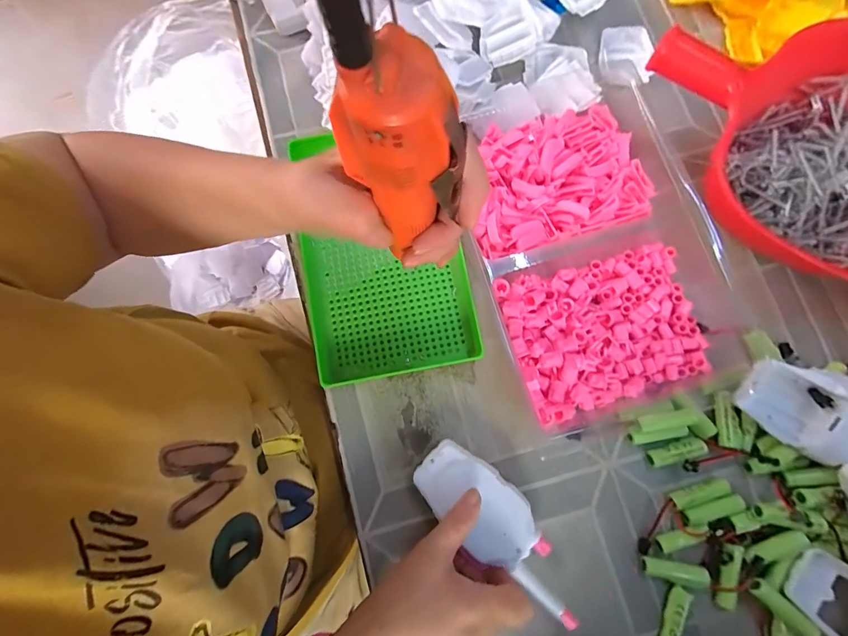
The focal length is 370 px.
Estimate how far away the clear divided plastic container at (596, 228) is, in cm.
36.1
